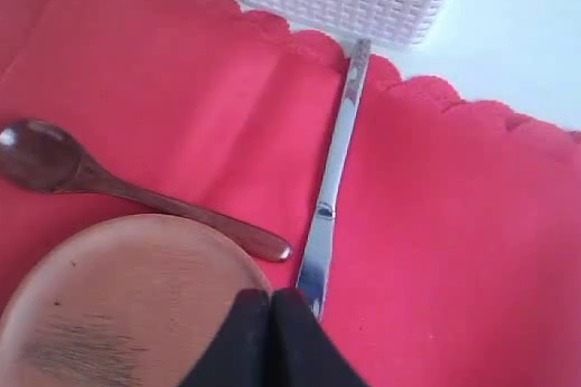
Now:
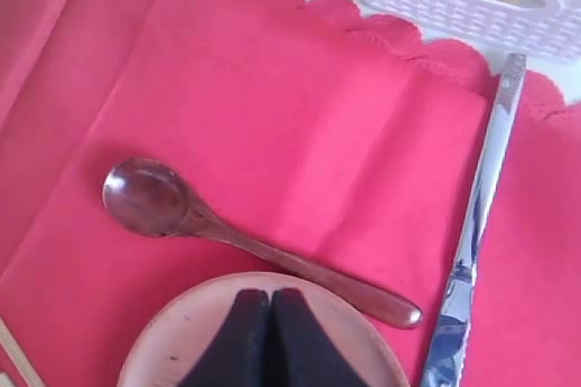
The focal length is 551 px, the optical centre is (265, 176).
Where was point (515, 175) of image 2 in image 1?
[364, 133]
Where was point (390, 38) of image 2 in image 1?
[264, 28]
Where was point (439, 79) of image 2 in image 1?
[304, 60]
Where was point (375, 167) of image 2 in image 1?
[252, 129]
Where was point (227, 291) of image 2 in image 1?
[116, 235]
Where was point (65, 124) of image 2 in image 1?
out of view
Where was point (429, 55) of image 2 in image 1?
[295, 41]
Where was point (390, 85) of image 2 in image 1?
[264, 63]
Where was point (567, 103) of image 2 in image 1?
[402, 78]
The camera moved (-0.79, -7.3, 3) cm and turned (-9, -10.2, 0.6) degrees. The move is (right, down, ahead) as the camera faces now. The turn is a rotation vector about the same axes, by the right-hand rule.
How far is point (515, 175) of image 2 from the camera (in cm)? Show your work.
Match in image 1: (364, 133)
Lens distortion: small
With the camera's turn undone = (364, 133) rotated by (9, 10.2, -0.6) degrees = (473, 38)
Parallax in y = 38 - 175 = -137 px
Pixels from centre = 38 - 176 = -138 px
Depth = (focal length × move down - pixels from centre × move ahead) / parallax = (551 × (-7.3) - (-138) × 3) / (-137) = (-4022.3 - (-414)) / (-137) = -3608.3 / (-137) = 26.3 cm
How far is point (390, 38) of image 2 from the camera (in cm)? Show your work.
Match in image 1: (264, 28)
Lens distortion: small
With the camera's turn undone = (264, 28) rotated by (9, 10.2, -0.6) degrees = (364, -74)
Parallax in y = -74 - 38 = -112 px
Pixels from centre = -74 - 176 = -250 px
Depth = (focal length × move down - pixels from centre × move ahead) / parallax = (551 × (-7.3) - (-250) × 3) / (-112) = (-4022.3 - (-750)) / (-112) = -3272.3 / (-112) = 29.2 cm
